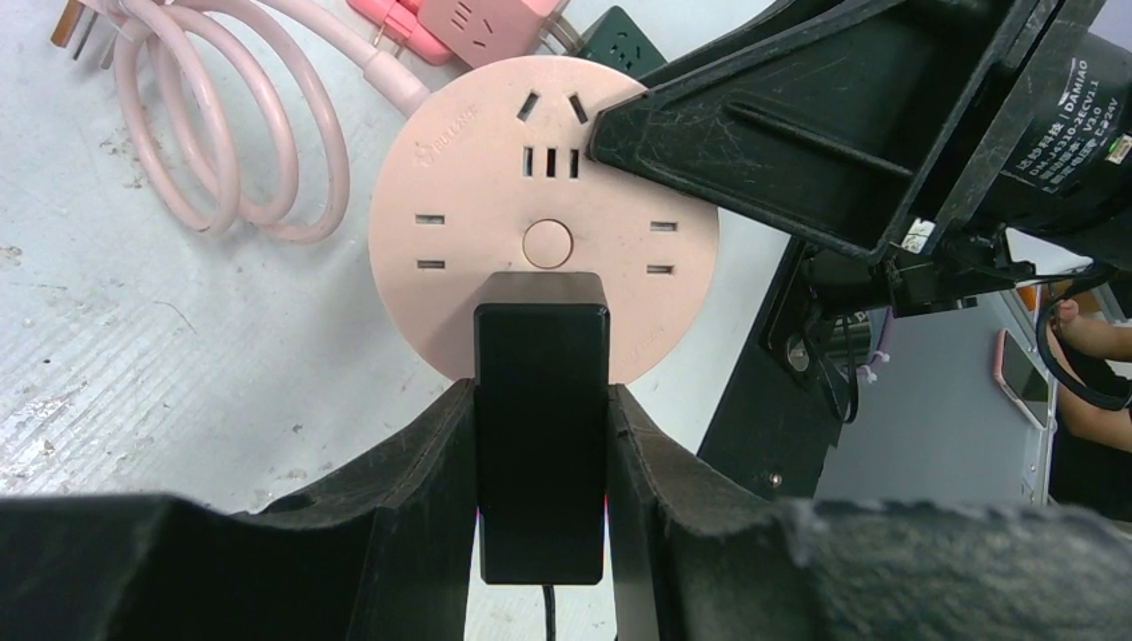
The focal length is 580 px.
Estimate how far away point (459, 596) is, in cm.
11.3
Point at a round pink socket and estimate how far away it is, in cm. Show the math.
Pixel: (497, 200)
Edge pixels: (371, 214), (717, 222)
Span in pixels = √((717 - 371)² + (222 - 214)²) = 346 px
Physical span ≈ 9.7 cm
Depth = focal length · physical span / span in pixels = 580 · 9.7 / 346 = 16.3 cm
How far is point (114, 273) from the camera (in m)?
0.232
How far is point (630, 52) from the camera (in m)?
0.345
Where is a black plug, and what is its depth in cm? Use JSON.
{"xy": [614, 46], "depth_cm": 33.9}
